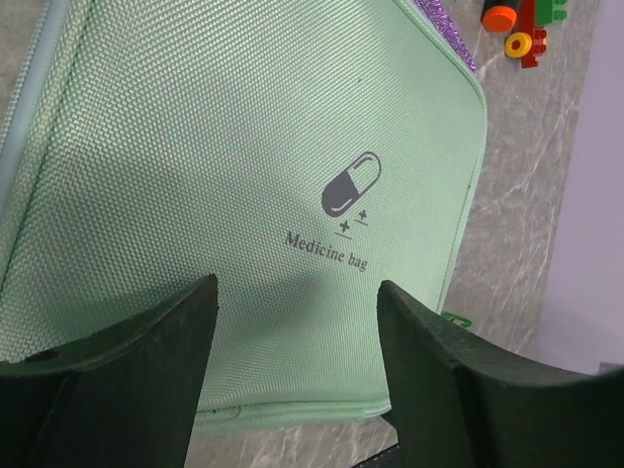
Could you check which is nearer to the camera, the spot at pixel (x=613, y=118) or the spot at pixel (x=198, y=238)?
spot at pixel (x=198, y=238)

How far does the spot at pixel (x=151, y=399) lie from the point of view of this shot? (Unit: centimetres) Number only.
8.9

Is the spot at pixel (x=235, y=291) out past 40 centimeters from the camera?
no

